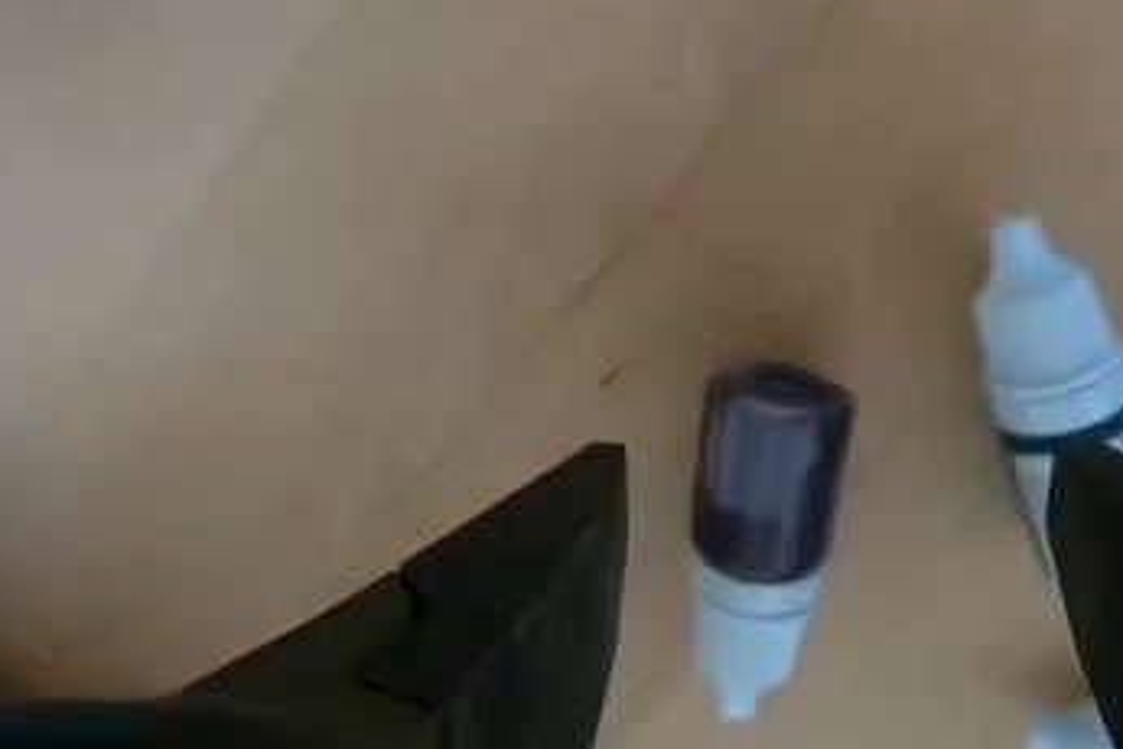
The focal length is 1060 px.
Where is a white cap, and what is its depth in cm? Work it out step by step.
Position in the image: (750, 613)
Opposite edges: (696, 639), (796, 650)
Span in pixels = √((796 − 696)² + (650 − 639)²) = 101 px
Physical span ≈ 1.4 cm
Depth = focal length × physical span / span in pixels = 1060 × 1.4 / 101 = 14.7 cm
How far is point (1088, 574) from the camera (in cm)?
9.4
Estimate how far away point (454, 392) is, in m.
0.146
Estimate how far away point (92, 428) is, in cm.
14.6
